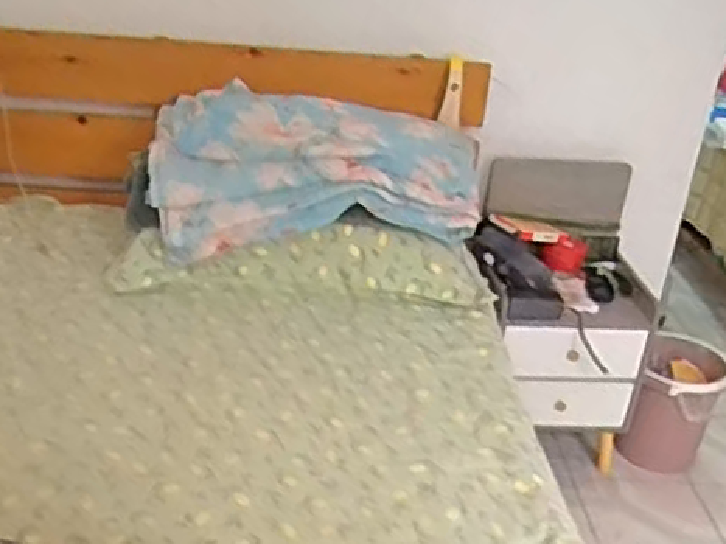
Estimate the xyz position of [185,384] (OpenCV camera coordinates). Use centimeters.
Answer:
(-29.3, 18.6, 149.9)

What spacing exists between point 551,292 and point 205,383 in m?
0.92

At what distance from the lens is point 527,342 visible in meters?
2.08

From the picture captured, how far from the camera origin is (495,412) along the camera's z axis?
1.50m

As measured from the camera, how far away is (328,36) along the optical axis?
8.374 feet

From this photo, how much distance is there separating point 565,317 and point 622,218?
0.36m

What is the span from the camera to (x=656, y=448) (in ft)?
7.49

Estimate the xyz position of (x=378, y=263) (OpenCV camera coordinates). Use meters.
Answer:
(0.030, -0.017, 1.792)

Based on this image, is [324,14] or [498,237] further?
[324,14]

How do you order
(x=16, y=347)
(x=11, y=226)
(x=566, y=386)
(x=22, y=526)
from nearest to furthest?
(x=22, y=526) < (x=16, y=347) < (x=11, y=226) < (x=566, y=386)

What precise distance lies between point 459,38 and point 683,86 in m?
0.62

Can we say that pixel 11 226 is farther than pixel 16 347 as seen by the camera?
Yes

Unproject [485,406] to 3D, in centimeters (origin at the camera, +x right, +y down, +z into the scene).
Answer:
(20.0, 22.0, 150.9)

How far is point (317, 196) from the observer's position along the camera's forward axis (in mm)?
1728

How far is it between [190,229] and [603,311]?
37.71 inches

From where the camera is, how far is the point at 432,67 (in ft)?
6.72

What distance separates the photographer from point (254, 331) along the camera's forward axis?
1648mm

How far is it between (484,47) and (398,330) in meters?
1.05

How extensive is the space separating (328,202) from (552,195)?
729 millimetres

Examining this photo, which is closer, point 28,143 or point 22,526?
point 22,526

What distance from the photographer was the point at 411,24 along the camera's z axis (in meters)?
2.57

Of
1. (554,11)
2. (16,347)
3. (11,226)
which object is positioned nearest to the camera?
(16,347)

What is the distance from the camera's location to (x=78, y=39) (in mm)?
1953
